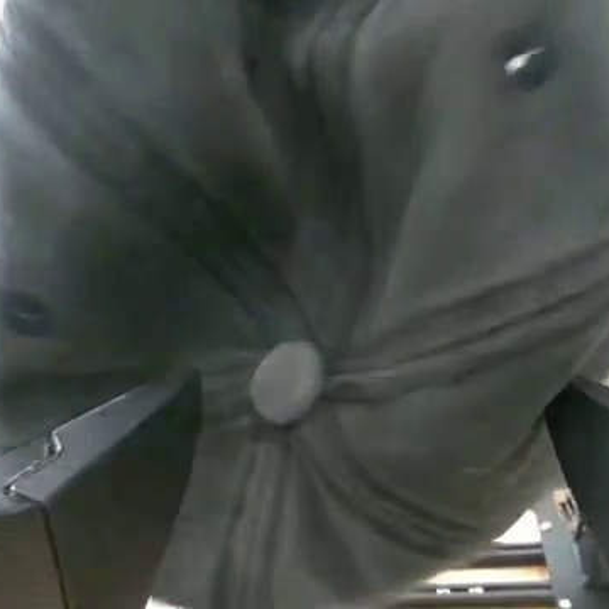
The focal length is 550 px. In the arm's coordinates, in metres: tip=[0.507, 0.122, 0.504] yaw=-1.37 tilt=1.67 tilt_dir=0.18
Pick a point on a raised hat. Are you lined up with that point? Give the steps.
Raised hat: pixel (329, 305)
Where the gripper would land, going straight down: (382, 405)
Gap right in the picture ≈ -0.006 m
Gap up in the picture ≈ -0.001 m
Picture right, in the arm's axes = (cos(yaw), sin(yaw)) = (cos(-1.37), sin(-1.37)) = (0.199, -0.980)
Picture up, in the arm's axes = (-sin(yaw), cos(yaw)) = (0.980, 0.199)
Move = gap right × picture right + gap up × picture up = -0.006 × (0.199, -0.980) + (-0.001) × (0.980, 0.199) = (-0.002, 0.006) m
Goal = tip + move = (0.507, 0.122) + (-0.002, 0.006) = (0.505, 0.128) m
Length of the move = √((-0.002)² + 0.006²) = 0.006 m
Lined up (within 0.02 m)? 0.006 < 0.02, so yes
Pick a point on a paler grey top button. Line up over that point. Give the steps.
Paler grey top button: pixel (281, 381)
Where the gripper would land, going straight down: (382, 405)
Gap right in the picture ≈ -0.018 m
Gap up in the picture ≈ -0.004 m
Picture right, in the arm's axes = (cos(yaw), sin(yaw)) = (cos(-1.37), sin(-1.37)) = (0.199, -0.980)
Picture up, in the arm's axes = (-sin(yaw), cos(yaw)) = (0.980, 0.199)
Move = gap right × picture right + gap up × picture up = -0.018 × (0.199, -0.980) + (-0.004) × (0.980, 0.199) = (-0.008, 0.017) m
Goal = tip + move = (0.507, 0.122) + (-0.008, 0.017) = (0.499, 0.139) m
Length of the move = √((-0.008)² + 0.017²) = 0.019 m
Lined up before moving (within 0.02 m)? 0.019 < 0.02, so yes
